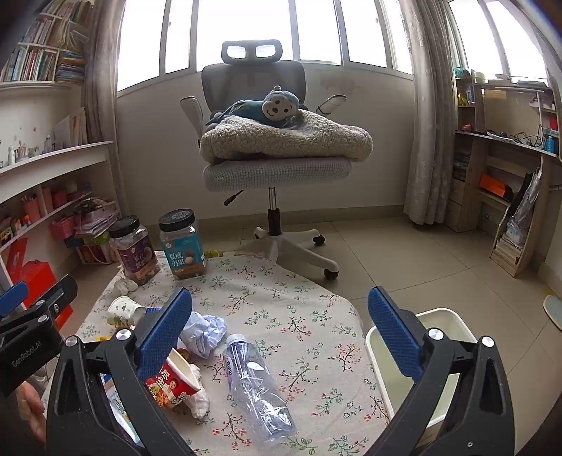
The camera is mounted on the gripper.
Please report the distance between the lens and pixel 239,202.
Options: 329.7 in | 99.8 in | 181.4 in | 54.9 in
54.9 in
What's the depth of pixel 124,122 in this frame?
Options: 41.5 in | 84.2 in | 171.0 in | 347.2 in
41.5 in
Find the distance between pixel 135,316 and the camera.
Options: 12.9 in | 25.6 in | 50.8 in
12.9 in
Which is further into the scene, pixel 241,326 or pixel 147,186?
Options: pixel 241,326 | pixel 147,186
pixel 147,186
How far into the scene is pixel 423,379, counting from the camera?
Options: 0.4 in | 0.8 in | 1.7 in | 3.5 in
1.7 in
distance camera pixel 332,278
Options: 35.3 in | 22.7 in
35.3 in
